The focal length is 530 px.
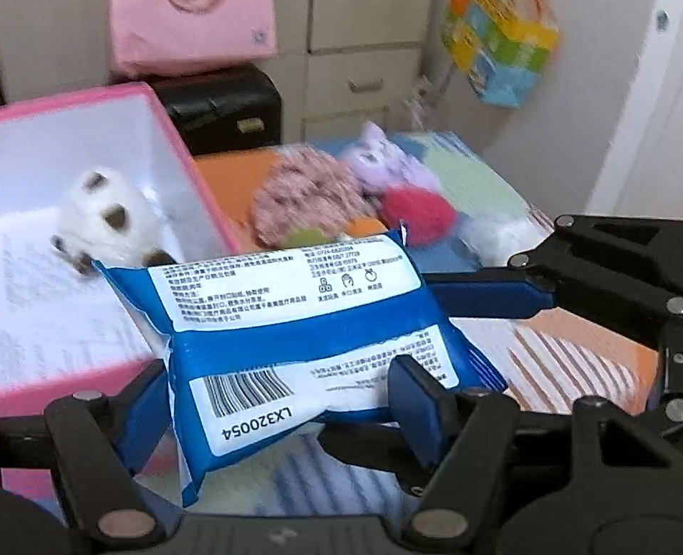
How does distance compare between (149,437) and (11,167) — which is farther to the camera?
(11,167)

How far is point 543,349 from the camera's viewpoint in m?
0.398

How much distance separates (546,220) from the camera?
535 mm

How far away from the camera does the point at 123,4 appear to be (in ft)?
2.725

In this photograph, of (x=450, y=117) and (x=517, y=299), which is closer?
(x=517, y=299)

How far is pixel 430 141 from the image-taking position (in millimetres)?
632

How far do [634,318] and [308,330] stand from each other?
0.109m

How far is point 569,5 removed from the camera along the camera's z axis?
0.868 meters

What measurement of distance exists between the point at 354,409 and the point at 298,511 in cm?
16.5

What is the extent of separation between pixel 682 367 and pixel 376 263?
0.363 feet

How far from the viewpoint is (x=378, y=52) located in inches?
51.18

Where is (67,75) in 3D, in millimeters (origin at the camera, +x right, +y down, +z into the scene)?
(-567, -422, 957)

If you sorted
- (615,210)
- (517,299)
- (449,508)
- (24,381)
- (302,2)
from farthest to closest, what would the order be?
(302,2) > (615,210) > (24,381) > (517,299) > (449,508)

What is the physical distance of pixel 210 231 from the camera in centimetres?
32.0

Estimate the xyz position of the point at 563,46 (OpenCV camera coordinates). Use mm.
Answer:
(448, -439, 915)

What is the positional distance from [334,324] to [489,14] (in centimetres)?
99.3

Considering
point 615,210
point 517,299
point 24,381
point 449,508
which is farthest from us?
point 615,210

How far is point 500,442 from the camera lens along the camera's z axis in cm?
8.4

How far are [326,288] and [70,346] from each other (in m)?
0.248

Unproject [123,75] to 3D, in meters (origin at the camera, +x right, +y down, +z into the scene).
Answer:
(-0.413, -0.387, 0.913)

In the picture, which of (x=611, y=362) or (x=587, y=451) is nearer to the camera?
(x=587, y=451)

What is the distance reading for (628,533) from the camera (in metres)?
0.057

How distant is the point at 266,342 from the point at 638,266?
0.442 ft
